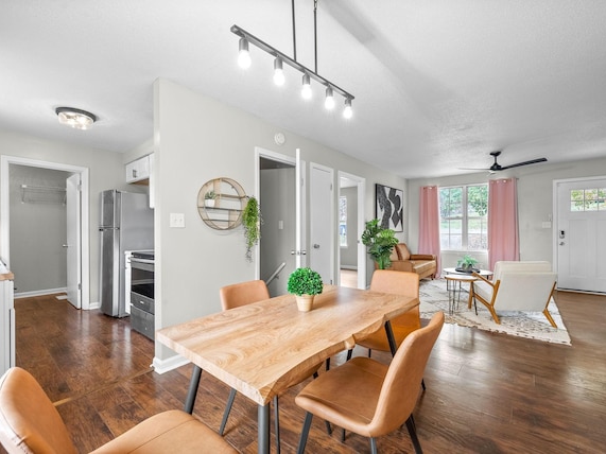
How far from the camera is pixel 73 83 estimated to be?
241 centimetres

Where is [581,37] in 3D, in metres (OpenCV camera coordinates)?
(1.77, -1.20, 1.85)

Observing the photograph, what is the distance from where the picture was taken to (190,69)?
87.5 inches

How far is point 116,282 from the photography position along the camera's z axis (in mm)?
3759

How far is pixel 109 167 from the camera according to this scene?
4.39 meters

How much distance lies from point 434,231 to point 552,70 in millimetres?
4788

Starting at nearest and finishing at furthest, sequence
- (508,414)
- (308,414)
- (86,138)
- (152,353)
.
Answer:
1. (308,414)
2. (508,414)
3. (152,353)
4. (86,138)

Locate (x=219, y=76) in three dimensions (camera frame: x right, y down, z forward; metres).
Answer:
(-0.66, -1.19, 2.33)

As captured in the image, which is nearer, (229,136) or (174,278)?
(174,278)

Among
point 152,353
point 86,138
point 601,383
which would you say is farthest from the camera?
point 86,138

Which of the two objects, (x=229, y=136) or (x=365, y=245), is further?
(x=365, y=245)

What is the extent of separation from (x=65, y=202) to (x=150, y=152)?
265 cm

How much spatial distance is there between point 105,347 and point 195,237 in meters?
1.47

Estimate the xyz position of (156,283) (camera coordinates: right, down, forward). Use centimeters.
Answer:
(-117, 45, 235)

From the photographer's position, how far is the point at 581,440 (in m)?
1.56

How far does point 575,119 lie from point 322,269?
3.39 meters

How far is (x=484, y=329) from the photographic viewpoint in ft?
10.7

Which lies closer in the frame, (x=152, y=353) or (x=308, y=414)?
(x=308, y=414)

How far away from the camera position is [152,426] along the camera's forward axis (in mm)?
1014

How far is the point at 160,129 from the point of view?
235 cm

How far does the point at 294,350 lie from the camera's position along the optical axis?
1.03 meters

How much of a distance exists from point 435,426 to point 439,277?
534 centimetres

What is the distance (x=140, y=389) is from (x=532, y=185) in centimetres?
685
